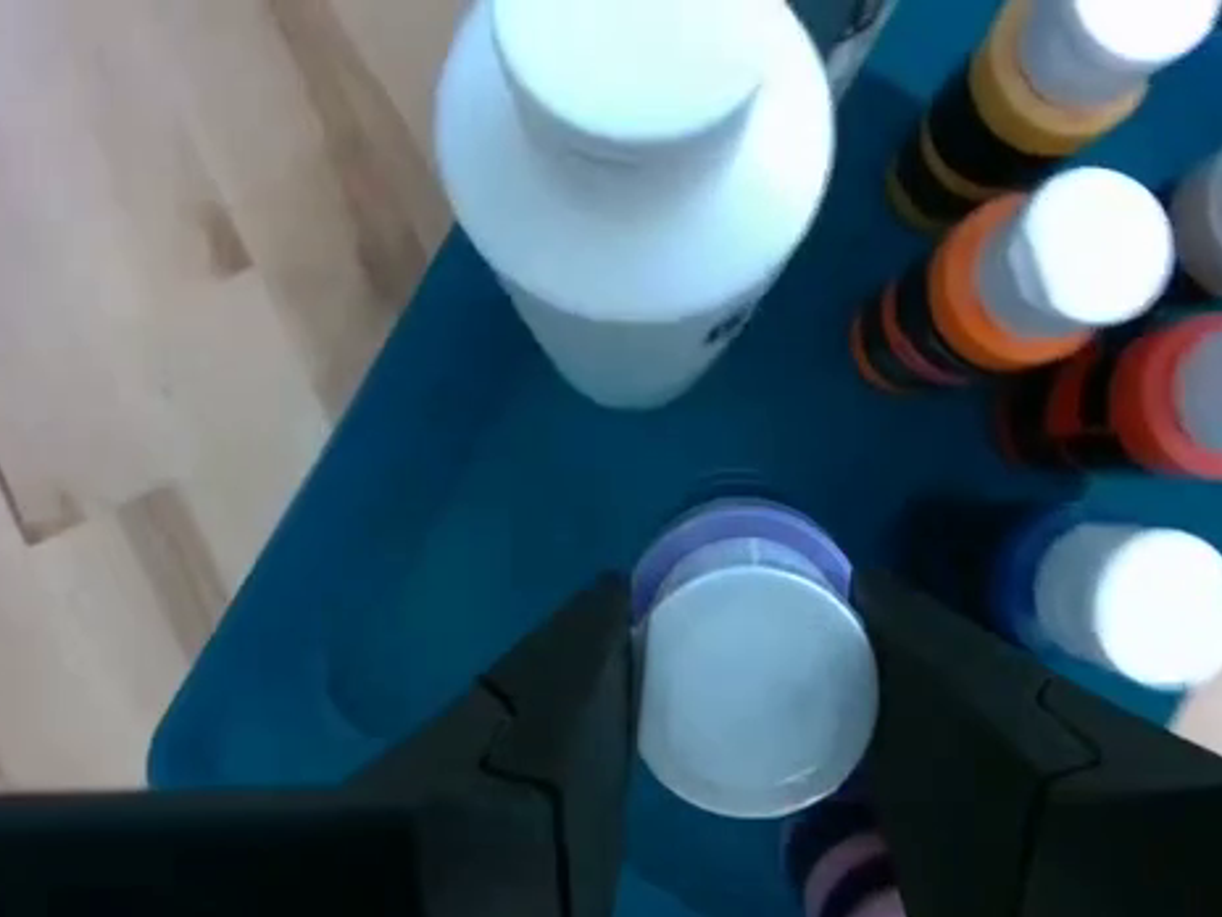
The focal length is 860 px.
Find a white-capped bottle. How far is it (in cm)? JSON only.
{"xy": [636, 109], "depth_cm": 7.9}
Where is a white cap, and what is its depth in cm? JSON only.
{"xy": [759, 707], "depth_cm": 9.0}
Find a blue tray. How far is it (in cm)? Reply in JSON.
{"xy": [488, 491], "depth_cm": 23.9}
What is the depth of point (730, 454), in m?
0.24
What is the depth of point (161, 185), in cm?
23.5
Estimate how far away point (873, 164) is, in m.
0.25
